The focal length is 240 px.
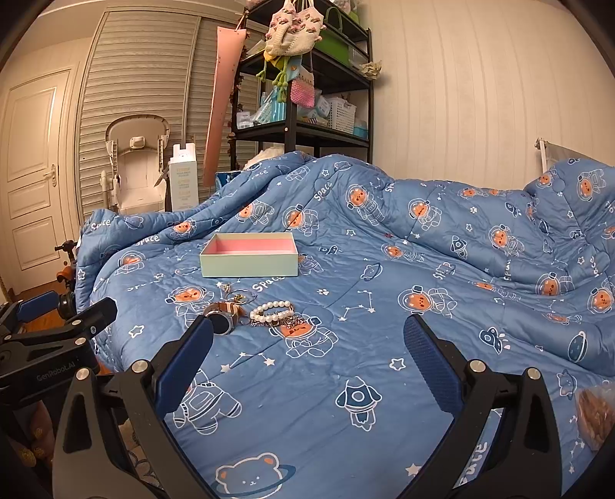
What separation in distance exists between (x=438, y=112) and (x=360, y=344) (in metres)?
1.467

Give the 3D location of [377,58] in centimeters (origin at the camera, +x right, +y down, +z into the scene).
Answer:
(50.6, -135.9, 124.0)

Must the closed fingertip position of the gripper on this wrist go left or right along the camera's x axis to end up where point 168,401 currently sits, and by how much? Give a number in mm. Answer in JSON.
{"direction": "left", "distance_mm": 49}

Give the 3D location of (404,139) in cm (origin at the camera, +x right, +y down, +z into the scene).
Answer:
(63.7, -70.4, 132.8)

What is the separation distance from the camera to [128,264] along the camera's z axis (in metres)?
0.437

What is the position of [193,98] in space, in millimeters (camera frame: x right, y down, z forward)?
(-901, -1195, 1450)

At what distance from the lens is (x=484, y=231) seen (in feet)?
1.697

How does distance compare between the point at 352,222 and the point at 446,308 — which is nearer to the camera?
the point at 446,308

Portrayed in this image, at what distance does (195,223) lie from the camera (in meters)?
0.628

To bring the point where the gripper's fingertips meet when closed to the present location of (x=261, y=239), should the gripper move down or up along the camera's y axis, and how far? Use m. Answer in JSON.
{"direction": "up", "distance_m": 0.058}

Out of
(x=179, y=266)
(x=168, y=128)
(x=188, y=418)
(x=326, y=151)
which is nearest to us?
(x=188, y=418)

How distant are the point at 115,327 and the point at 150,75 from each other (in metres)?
1.832

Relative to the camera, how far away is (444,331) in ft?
0.981

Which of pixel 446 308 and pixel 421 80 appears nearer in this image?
pixel 446 308

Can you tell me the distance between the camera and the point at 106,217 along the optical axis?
0.464 m

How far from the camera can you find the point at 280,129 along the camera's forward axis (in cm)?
97.2

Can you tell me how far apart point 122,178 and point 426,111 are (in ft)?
6.637

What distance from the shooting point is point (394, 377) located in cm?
23.0

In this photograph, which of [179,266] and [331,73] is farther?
[331,73]

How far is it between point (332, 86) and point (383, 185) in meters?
1.217

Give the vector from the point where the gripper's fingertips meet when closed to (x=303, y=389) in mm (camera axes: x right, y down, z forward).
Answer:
(-5, 114, 88)

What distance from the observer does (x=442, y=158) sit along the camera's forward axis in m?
1.195

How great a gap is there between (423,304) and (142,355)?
443 mm

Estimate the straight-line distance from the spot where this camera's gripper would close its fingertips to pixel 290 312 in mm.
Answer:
232

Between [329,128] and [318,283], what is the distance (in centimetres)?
96.2

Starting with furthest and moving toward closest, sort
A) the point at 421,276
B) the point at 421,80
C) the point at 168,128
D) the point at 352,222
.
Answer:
the point at 168,128
the point at 421,80
the point at 352,222
the point at 421,276

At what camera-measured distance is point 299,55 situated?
30.36 inches
